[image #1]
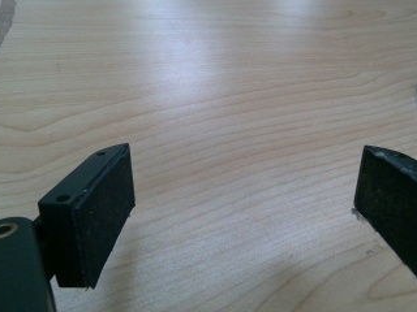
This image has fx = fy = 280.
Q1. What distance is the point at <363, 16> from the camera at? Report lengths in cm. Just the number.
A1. 27.7

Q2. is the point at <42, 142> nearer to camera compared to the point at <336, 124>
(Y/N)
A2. Y

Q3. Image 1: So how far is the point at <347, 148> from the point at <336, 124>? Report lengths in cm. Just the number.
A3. 2.0

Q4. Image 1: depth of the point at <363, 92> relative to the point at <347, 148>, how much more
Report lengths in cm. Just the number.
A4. 3.6

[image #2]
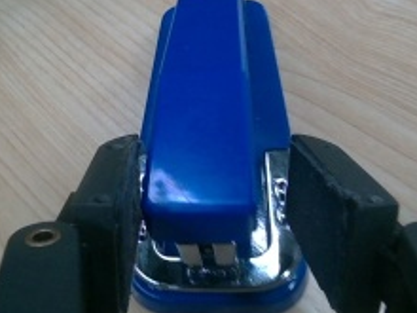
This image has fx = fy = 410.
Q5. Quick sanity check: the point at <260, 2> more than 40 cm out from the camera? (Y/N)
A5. N

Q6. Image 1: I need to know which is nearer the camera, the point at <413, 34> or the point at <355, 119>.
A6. point at <355, 119>

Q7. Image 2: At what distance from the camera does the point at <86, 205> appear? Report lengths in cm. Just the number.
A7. 7.1

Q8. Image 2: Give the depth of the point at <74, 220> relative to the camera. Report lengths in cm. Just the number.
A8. 7.0

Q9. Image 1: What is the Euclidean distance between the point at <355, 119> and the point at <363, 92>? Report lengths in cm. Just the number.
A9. 3.3

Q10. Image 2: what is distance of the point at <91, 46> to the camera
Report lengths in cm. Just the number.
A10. 19.6

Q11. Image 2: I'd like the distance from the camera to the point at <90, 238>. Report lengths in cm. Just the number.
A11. 7.0

